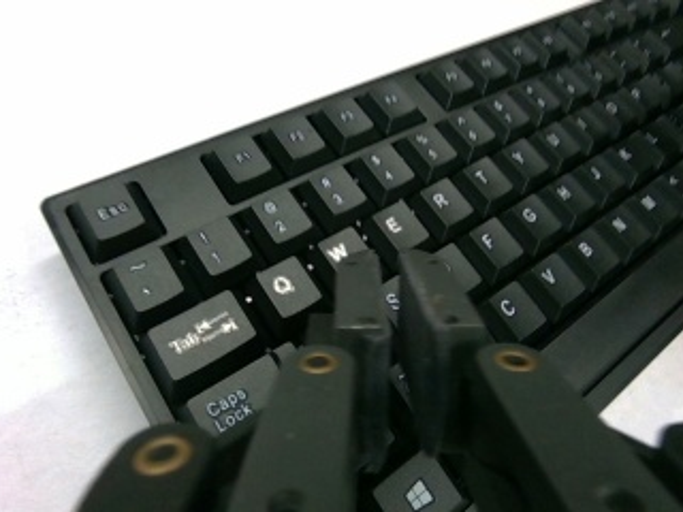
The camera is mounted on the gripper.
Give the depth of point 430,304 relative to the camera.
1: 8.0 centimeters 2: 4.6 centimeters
1: 8.0 centimeters

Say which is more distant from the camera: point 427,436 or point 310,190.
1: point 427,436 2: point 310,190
2: point 310,190

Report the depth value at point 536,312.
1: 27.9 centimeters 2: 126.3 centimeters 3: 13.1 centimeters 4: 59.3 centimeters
3: 13.1 centimeters

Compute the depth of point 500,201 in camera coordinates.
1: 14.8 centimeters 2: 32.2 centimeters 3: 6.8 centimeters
1: 14.8 centimeters

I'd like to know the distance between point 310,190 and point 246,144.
2.4 centimeters

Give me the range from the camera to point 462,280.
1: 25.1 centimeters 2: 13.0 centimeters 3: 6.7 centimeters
2: 13.0 centimeters

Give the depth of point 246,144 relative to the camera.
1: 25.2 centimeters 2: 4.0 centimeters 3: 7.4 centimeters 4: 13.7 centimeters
4: 13.7 centimeters

